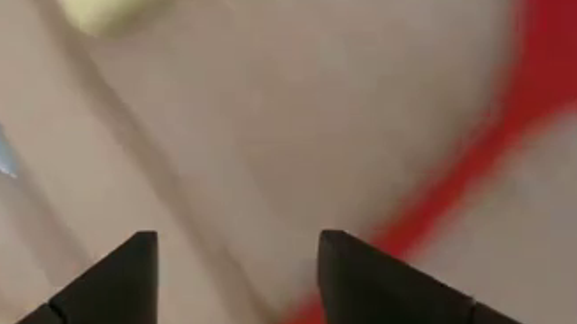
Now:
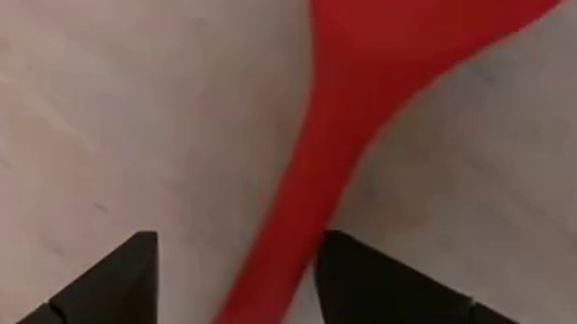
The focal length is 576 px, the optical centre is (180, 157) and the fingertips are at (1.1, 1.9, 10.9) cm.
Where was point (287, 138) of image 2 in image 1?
[461, 132]
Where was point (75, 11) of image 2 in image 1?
[339, 9]
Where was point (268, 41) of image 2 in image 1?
[466, 67]
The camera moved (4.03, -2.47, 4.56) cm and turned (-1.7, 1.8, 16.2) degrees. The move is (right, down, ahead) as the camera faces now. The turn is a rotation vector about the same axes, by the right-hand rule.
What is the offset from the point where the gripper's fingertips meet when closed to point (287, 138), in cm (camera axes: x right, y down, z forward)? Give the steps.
In image 1: (461, 132)
Lens distortion: small
With the camera's turn undone = (461, 132) rotated by (1.7, -1.8, -16.2) degrees = (420, 41)
Disparity in x = 420 - 287 = 133 px
Pixels from centre = 420 - 180 = 240 px
Depth = (focal length * move right - pixels from centre * move ahead) / disparity = (576 * 4.03 - 240 * 4.56) / 133 = (2321.28 - 1094.4) / 133 = 1226.88 / 133 = 9.2 cm
Right of the camera = (x - centre x) * depth / focal length = (287 - 180) * 9.2 / 576 = 1.7 cm
Down from the camera = (y - centre y) * depth / focal length = (138 - 157) * 9.2 / 576 = -0.3 cm
Offset = (right, down, depth) - fingertips = (1.7, -0.3, 9.2) - (1.1, 1.9, 10.9) = (0.6, -2.2, -1.7) cm
If I closed now, would that point be between the fingertips? no
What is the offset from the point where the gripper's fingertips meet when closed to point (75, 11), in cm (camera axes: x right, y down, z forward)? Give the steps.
In image 1: (339, 9)
Lens distortion: small
With the camera's turn undone = (339, 9) rotated by (1.7, -1.8, -16.2) degrees = (271, -44)
Disparity in x = 271 - 75 = 196 px
Pixels from centre = 271 - 180 = 91 px
Depth = (focal length * move right - pixels from centre * move ahead) / disparity = (576 * 4.03 - 91 * 4.56) / 196 = (2321.28 - 414.96) / 196 = 1906.32 / 196 = 9.7 cm
Right of the camera = (x - centre x) * depth / focal length = (75 - 180) * 9.7 / 576 = -1.8 cm
Down from the camera = (y - centre y) * depth / focal length = (11 - 157) * 9.7 / 576 = -2.5 cm
Offset = (right, down, depth) - fingertips = (-1.8, -2.5, 9.7) - (1.1, 1.9, 10.9) = (-2.9, -4.4, -1.2) cm
If I closed now, would that point be between the fingertips? no
